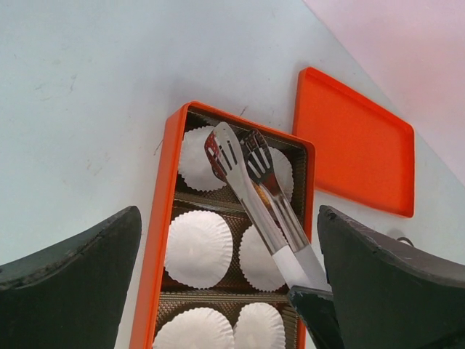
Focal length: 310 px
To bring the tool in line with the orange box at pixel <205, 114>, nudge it left.
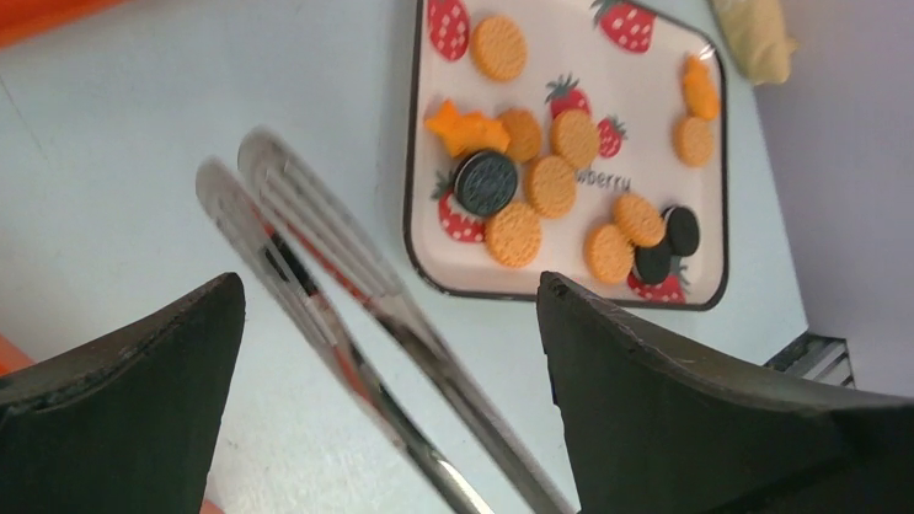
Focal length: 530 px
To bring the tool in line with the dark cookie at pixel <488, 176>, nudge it right.
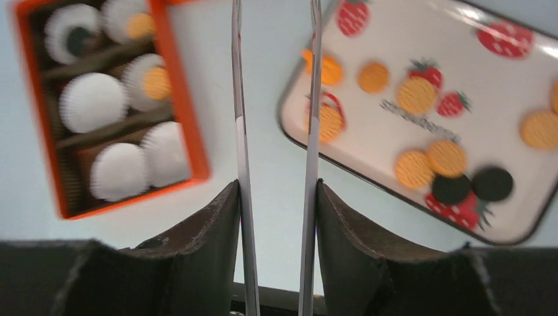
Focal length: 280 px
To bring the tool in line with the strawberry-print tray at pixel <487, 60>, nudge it right.
